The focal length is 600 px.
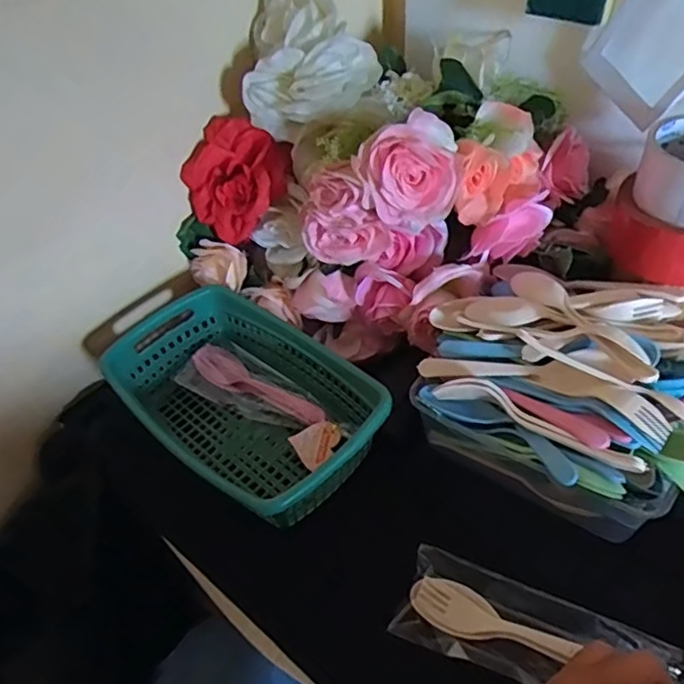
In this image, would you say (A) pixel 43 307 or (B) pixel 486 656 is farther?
(A) pixel 43 307

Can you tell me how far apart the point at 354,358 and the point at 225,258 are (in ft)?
0.533

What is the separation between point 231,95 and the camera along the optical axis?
1.888 ft

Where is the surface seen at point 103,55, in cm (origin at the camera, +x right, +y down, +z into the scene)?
(-17.6, -21.2, 45.8)

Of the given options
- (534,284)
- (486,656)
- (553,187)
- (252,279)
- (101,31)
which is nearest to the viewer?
(486,656)

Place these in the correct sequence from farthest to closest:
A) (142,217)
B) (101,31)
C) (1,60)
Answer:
(142,217), (101,31), (1,60)

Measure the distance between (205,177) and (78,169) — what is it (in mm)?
109

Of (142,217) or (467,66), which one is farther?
(142,217)

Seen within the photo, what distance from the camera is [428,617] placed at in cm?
40.2

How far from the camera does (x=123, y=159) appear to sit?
59.4cm

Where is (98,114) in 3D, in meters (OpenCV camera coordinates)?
(-0.201, -0.188, 0.510)

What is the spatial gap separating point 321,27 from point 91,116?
207mm

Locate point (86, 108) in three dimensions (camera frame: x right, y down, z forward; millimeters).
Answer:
(-202, -185, 488)

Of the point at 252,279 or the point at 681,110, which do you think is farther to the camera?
the point at 252,279

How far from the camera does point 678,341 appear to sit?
17.02 inches

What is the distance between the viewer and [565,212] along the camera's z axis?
0.568 m

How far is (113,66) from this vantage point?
48.1 cm

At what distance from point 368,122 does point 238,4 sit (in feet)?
0.565

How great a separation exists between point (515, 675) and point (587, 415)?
0.584ft

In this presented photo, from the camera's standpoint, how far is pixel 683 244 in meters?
0.457

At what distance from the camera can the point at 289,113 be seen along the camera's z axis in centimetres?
51.4

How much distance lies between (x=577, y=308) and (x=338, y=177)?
21.5 centimetres

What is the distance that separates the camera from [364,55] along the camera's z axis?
52.6 cm
